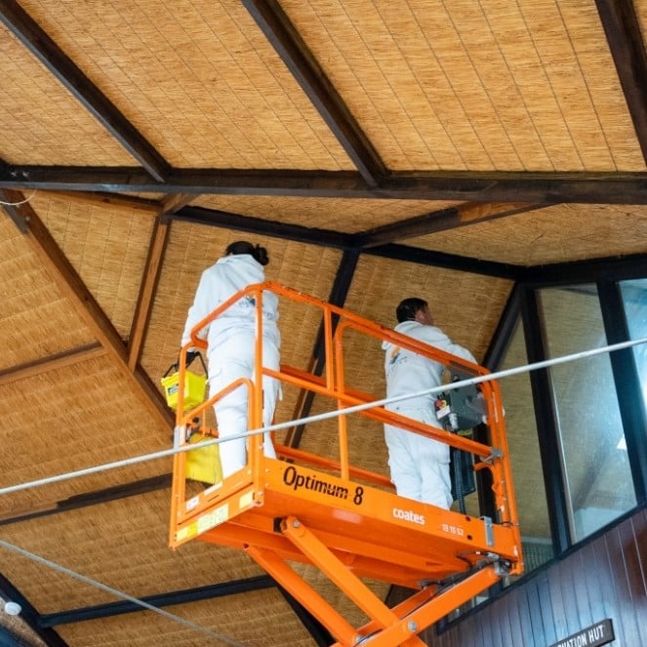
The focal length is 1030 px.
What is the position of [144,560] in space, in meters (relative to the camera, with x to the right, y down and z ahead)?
(-1.77, 2.36, 10.27)

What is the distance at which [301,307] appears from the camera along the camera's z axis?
27.4 feet

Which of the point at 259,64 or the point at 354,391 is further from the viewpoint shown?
the point at 354,391

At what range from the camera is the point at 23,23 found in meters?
5.66

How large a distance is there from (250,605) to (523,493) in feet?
12.0

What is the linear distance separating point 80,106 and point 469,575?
3.85m

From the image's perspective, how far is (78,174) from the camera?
7.24 meters

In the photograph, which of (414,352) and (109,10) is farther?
(414,352)

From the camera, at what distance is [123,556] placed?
407 inches

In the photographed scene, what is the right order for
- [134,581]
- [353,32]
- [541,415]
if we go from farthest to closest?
[134,581], [541,415], [353,32]

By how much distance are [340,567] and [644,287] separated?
3.12 metres

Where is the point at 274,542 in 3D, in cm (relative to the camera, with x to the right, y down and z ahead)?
(-28, 128, 603)

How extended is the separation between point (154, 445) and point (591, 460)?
392 cm

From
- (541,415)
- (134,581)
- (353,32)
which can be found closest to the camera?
(353,32)

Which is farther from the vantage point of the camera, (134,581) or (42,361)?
(134,581)

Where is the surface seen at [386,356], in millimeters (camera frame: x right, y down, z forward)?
(451, 236, 7355)

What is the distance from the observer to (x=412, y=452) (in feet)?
22.0

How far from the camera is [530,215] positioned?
6.96 m

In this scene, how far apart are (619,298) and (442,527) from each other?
252cm

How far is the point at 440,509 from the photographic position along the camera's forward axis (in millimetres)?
5984

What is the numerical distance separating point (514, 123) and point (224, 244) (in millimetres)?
3151

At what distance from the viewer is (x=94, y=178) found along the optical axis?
7.14m

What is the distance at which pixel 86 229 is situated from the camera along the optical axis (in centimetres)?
802
